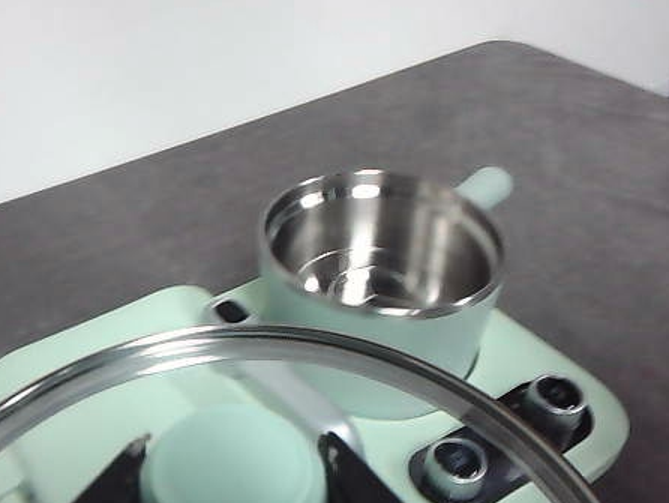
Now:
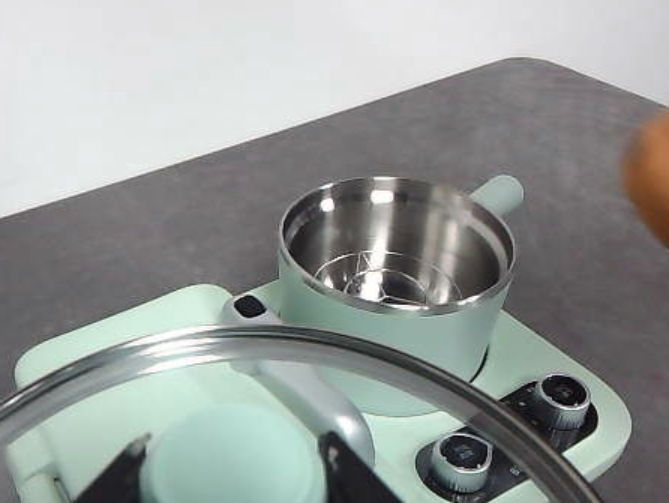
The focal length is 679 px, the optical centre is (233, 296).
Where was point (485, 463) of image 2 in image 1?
[480, 470]
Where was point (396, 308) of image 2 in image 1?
[385, 312]
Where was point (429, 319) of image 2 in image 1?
[420, 322]
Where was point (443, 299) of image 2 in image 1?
[433, 298]
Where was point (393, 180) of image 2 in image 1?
[378, 174]
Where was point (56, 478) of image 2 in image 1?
[30, 496]
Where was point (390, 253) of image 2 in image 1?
[377, 248]
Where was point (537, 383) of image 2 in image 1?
[531, 384]
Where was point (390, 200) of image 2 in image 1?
[375, 195]
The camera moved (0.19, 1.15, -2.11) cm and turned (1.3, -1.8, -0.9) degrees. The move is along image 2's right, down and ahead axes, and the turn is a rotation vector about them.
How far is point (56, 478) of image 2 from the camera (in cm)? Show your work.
Match in image 1: (30, 496)
Lens distortion: small
With the camera's turn undone = (30, 496) rotated by (-1.3, 1.8, 0.9) degrees = (49, 508)
Disparity in y = 508 - 478 = 30 px
Pixels from centre = 508 - 296 = 212 px
Depth = (focal length * move down - pixels from centre * move ahead) / disparity = (679 * 1.15 - 212 * (-2.11)) / 30 = (780.85 - (-447.32)) / 30 = 1228.17 / 30 = 40.9 cm
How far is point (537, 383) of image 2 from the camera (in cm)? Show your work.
Match in image 1: (531, 384)
Lens distortion: small
With the camera's turn undone = (531, 384) rotated by (-1.3, 1.8, 0.9) degrees = (556, 406)
Disparity in y = 406 - 383 = 23 px
Pixels from centre = 406 - 296 = 110 px
Depth = (focal length * move down - pixels from centre * move ahead) / disparity = (679 * 1.15 - 110 * (-2.11)) / 23 = (780.85 - (-232.1)) / 23 = 1012.95 / 23 = 44.0 cm
